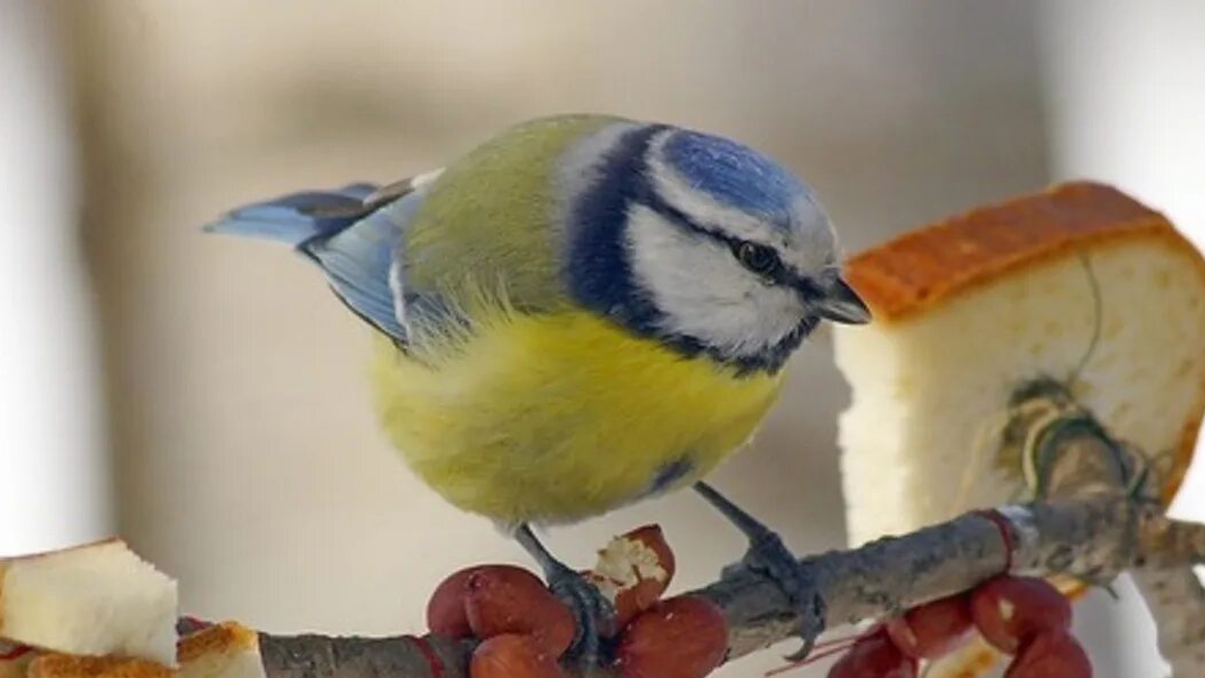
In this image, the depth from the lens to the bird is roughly 0.475 metres.
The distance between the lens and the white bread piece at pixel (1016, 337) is 0.507 metres.
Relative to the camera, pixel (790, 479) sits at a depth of 0.661 metres.
